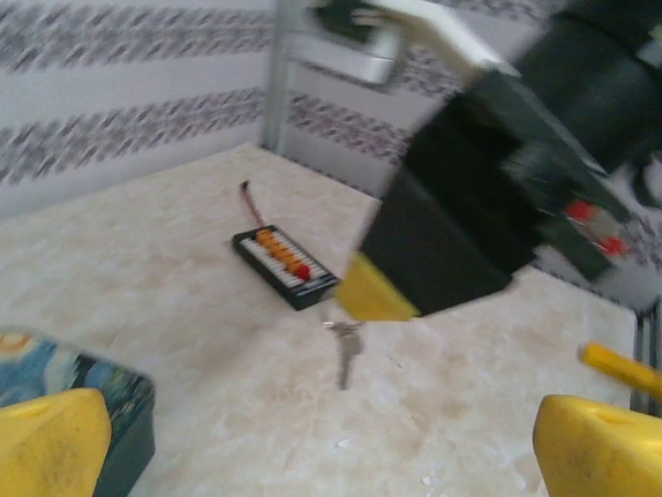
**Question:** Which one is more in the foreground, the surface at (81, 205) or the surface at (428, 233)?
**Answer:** surface at (428, 233)

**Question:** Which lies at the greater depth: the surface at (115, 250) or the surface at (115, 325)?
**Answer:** surface at (115, 250)

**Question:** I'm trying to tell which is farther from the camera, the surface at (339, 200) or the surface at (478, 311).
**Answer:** surface at (339, 200)

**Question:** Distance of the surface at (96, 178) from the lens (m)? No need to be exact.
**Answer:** 0.65

